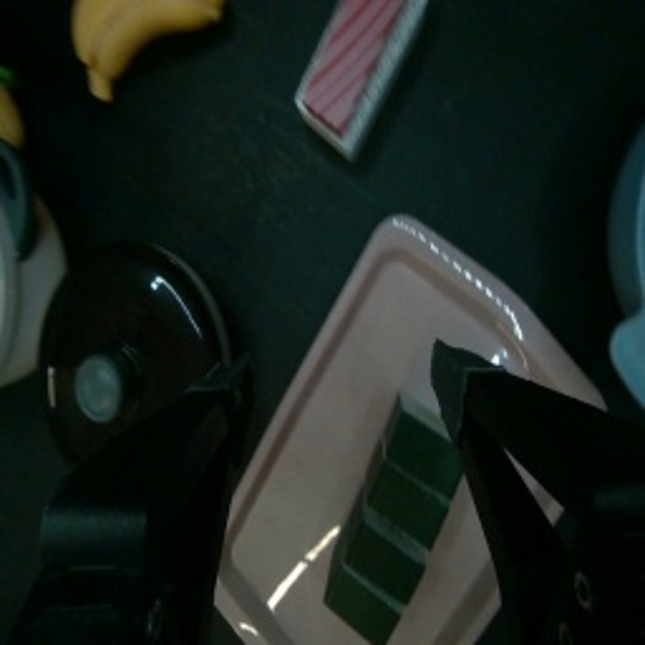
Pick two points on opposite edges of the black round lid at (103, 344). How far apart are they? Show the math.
Actual size: about 9.9 cm
Edge pixels: (46, 382), (201, 282)
Size in the image = sqrt((201 - 46)^2 + (382 - 282)^2) = 184 px
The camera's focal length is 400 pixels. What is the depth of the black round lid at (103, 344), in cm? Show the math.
Depth = focal length * actual size / size in the image = 400 * 9.9 / 184 = 21.5 cm
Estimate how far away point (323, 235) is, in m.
0.22
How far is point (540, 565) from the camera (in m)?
0.10
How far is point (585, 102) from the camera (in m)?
0.19
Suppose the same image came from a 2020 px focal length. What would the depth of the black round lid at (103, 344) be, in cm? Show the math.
Depth = focal length * actual size / size in the image = 2020 * 9.9 / 184 = 108.7 cm
